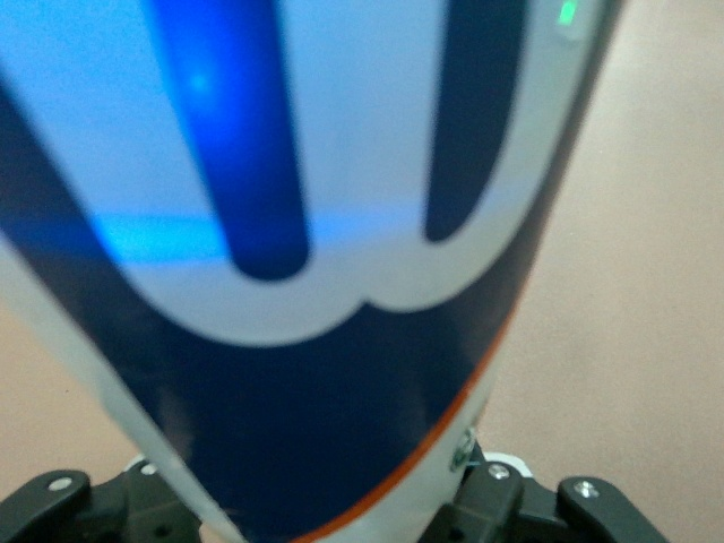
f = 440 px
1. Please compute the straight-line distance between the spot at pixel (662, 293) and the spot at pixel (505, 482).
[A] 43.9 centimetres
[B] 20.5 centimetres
[B]
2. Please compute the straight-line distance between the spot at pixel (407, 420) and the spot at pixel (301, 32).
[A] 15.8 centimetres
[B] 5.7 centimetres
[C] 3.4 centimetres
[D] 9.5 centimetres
[B]
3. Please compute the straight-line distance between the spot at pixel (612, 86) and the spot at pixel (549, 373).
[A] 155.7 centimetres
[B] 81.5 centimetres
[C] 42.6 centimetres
[C]
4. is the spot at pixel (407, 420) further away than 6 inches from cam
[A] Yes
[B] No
[B]
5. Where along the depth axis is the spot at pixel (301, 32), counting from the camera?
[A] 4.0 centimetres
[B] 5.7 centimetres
[A]
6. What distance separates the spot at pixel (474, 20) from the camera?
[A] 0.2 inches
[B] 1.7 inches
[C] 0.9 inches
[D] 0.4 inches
[B]
